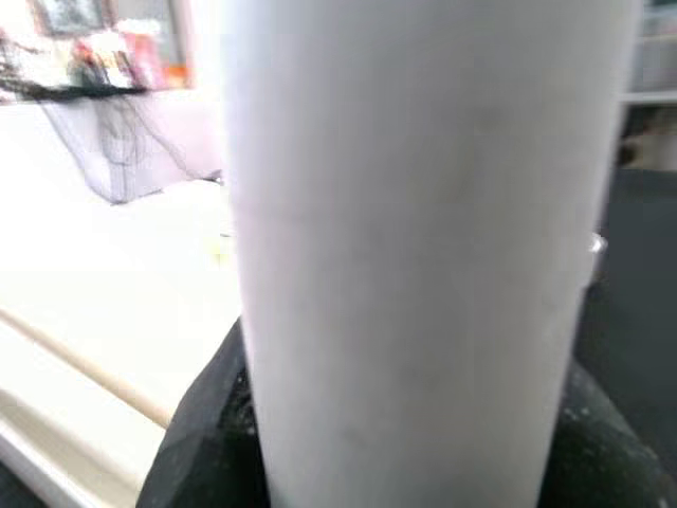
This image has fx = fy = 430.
Input: Quick one: depth of the surface at (514, 61)?
Output: Approx. 1.3 inches
Input: Need depth of the surface at (288, 51) from the camera.
Output: Approx. 1.4 inches
Input: Find the distance between the surface at (390, 79) and the camera.
Output: Approx. 1.4 inches
